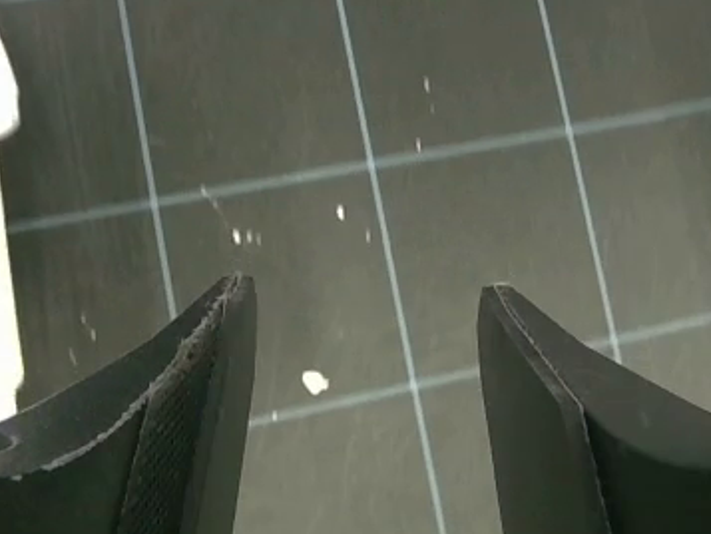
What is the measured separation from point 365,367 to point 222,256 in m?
0.086

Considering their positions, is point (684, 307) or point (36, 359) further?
point (684, 307)

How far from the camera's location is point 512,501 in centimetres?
11.7

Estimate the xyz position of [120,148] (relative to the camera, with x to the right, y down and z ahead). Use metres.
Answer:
(-0.110, -0.056, 0.366)

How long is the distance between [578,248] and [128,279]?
0.219 m

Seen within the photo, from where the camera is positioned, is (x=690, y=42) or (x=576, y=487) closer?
(x=576, y=487)

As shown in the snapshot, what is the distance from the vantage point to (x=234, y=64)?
374mm

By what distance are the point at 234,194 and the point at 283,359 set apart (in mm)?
81

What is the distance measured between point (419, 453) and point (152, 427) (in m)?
0.307

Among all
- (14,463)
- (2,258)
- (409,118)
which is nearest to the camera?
(14,463)

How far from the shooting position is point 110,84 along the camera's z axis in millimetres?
367

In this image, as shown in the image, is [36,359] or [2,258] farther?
[36,359]

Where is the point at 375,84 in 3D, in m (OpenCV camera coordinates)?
(0.010, -0.090, 0.381)

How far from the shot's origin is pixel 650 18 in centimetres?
40.0

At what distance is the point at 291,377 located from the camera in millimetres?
372

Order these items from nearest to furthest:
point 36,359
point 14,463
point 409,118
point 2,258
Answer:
point 14,463 < point 2,258 < point 36,359 < point 409,118

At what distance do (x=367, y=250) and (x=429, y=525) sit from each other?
133 mm

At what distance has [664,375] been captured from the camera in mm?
394

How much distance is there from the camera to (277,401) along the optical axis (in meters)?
0.371

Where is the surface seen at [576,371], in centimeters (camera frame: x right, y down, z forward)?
(2.7, 1.3, 9.7)

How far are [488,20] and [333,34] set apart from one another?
0.080 metres

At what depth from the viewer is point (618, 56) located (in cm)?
39.7

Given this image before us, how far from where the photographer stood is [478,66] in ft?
1.272
